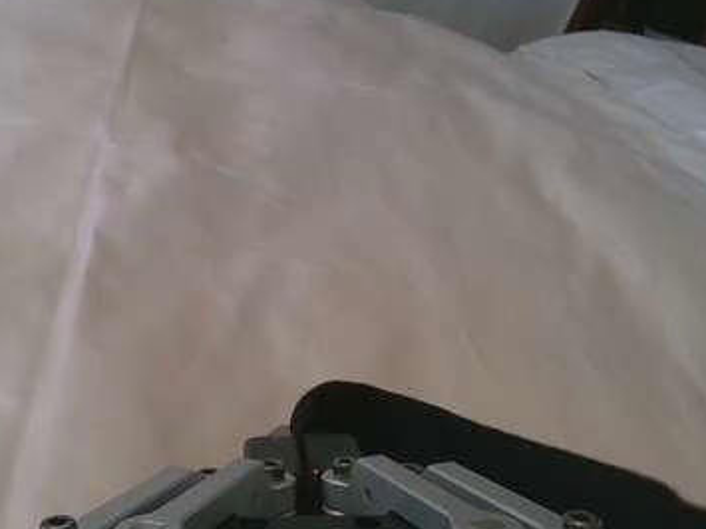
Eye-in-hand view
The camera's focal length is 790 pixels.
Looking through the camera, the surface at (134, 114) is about 530 mm away.
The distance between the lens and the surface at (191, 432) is 299 mm.
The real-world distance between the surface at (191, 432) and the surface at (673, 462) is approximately 257 mm.
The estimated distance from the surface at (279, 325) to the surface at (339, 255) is 97 mm.
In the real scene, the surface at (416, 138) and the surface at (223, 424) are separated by 450 mm, point to point.
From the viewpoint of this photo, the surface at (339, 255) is 478 mm away.
